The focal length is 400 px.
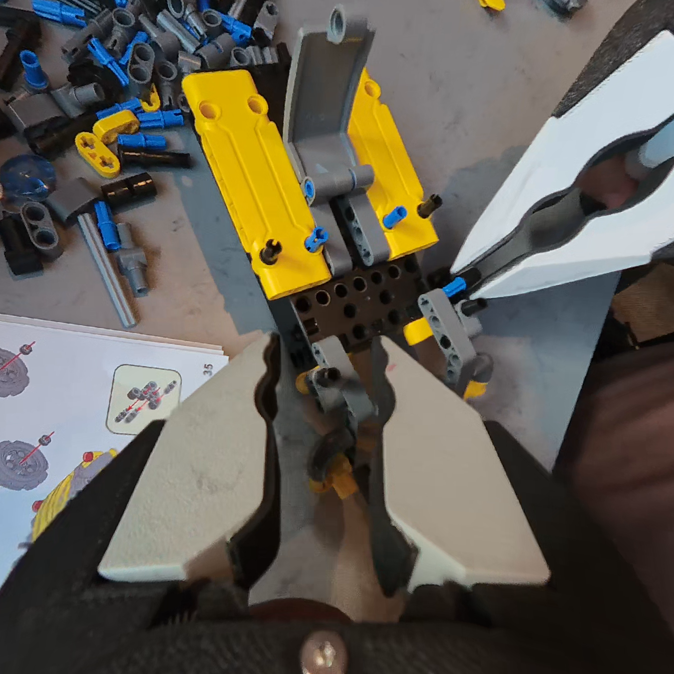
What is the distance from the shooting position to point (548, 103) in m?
0.260

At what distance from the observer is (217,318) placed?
6.00 inches

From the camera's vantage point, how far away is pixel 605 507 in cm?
23.9

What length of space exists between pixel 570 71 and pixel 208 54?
232mm

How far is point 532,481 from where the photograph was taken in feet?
0.252

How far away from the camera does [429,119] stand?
217mm

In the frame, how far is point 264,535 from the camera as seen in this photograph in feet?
0.225

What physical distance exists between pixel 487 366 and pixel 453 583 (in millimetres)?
110

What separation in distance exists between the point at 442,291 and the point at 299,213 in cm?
6.0

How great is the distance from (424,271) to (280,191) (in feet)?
0.287

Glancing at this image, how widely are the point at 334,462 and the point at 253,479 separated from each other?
0.220 feet

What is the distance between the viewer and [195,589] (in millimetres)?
59

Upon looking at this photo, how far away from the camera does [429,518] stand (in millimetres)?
69

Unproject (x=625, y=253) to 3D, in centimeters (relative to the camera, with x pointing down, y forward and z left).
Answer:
(-2.9, 15.3, -10.6)

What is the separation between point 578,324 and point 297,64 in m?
0.203

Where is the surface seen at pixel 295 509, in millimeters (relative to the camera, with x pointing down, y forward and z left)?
(67, 150, 16)

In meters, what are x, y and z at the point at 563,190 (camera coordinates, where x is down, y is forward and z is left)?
(-0.053, 0.157, -0.084)

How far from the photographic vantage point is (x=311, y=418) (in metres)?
0.159
